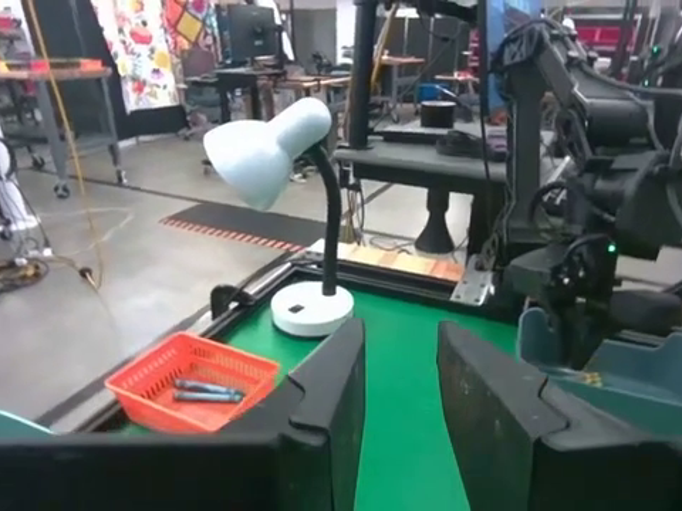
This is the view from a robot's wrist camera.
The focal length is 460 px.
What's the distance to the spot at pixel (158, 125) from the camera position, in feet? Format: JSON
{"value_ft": 18.1}

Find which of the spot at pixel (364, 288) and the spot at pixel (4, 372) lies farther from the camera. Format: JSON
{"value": "spot at pixel (4, 372)"}

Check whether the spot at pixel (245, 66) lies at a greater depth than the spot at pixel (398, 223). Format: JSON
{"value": true}

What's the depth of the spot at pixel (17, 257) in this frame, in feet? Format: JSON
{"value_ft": 9.2}

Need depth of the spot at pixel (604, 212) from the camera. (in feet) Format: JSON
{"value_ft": 1.4}

